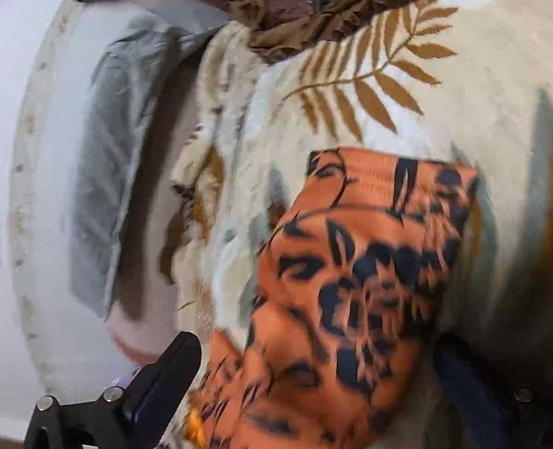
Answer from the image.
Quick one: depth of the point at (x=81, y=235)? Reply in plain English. 0.418 metres or so.
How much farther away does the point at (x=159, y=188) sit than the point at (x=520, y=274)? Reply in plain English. It's 0.405 metres deeper.
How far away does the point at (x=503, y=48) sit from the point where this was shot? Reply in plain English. Approximately 0.074 metres.
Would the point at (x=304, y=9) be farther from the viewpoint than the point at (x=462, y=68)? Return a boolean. True
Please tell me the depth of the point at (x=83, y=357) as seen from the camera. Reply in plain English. 0.794 metres.
